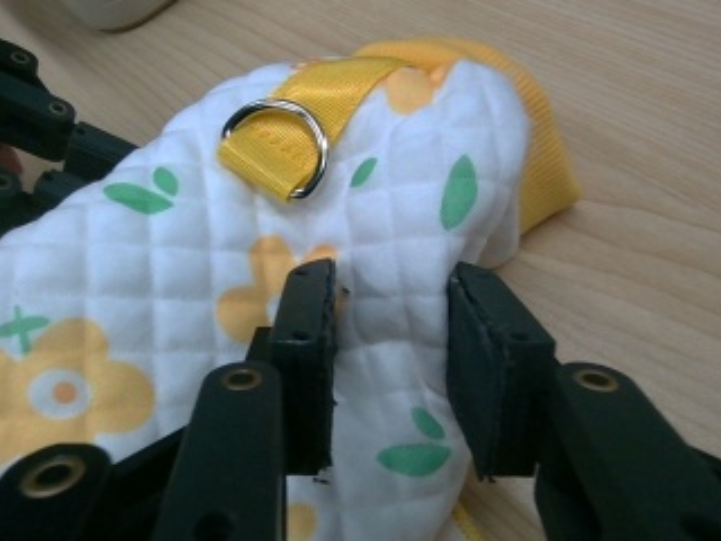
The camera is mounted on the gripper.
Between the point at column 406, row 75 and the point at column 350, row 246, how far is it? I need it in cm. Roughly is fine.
Straight line: 4cm.

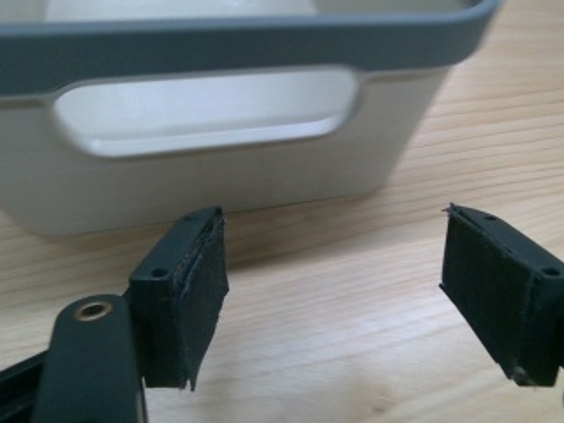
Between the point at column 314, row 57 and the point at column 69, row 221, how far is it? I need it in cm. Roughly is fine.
Straight line: 11cm.

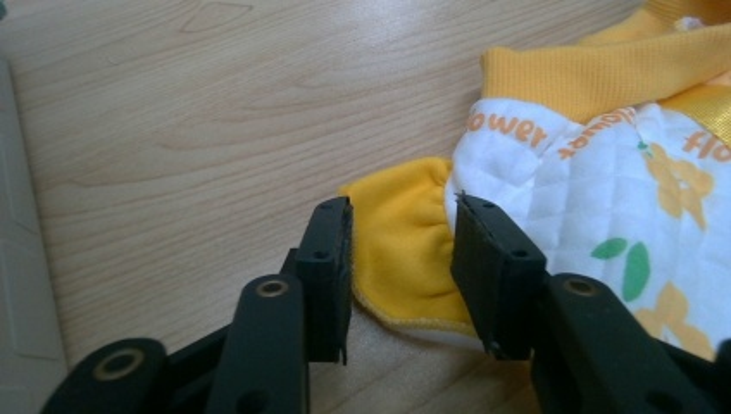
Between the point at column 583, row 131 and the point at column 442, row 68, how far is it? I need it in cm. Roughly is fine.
Straight line: 6cm.

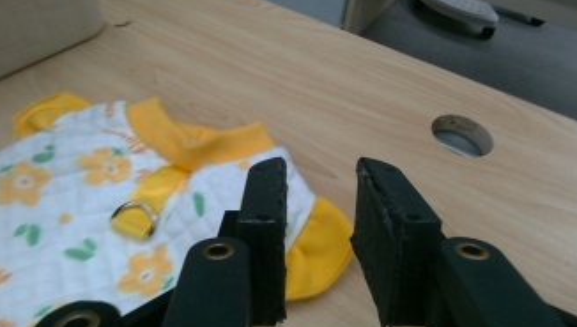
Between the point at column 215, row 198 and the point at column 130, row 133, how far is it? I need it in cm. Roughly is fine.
Straight line: 9cm.

